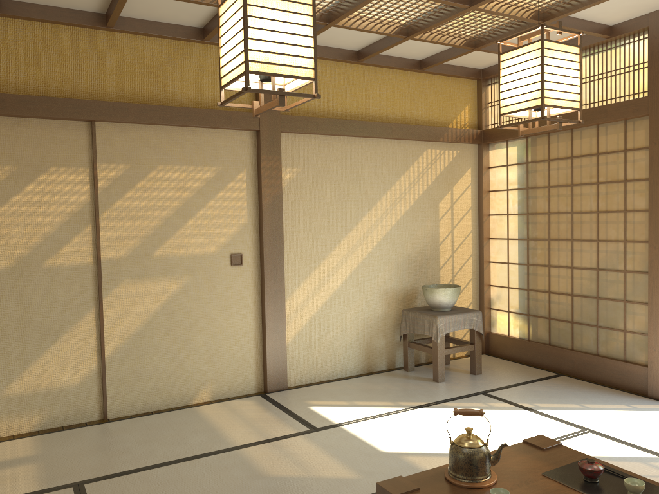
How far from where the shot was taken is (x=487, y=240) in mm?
6045

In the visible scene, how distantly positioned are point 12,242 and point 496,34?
4034mm

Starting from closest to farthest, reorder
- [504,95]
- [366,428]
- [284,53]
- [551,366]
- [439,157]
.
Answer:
[284,53]
[504,95]
[366,428]
[551,366]
[439,157]

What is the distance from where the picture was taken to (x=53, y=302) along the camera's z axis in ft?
13.5

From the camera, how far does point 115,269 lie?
4306mm

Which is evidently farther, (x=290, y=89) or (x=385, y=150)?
(x=385, y=150)

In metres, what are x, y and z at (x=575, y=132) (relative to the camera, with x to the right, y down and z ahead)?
(2.20, -1.02, 5.10)

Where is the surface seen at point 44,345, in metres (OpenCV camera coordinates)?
(-2.05, 0.71, 4.11)

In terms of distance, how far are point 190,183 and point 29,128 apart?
46.8 inches

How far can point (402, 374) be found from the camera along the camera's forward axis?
17.5 ft

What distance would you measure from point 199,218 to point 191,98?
0.95m

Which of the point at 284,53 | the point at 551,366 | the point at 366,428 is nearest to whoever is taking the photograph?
the point at 284,53

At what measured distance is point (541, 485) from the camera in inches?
92.6

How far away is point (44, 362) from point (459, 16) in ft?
13.0

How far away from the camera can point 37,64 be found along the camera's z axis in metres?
4.00

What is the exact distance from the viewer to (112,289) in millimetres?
4299

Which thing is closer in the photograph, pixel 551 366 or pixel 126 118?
pixel 126 118

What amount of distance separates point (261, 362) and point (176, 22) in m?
2.83

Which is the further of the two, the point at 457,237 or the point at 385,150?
the point at 457,237

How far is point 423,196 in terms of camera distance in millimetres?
5703

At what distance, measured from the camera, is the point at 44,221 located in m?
4.08

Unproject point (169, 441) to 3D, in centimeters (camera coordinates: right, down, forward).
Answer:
(-107, 130, 381)

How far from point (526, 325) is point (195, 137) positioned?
11.9 feet
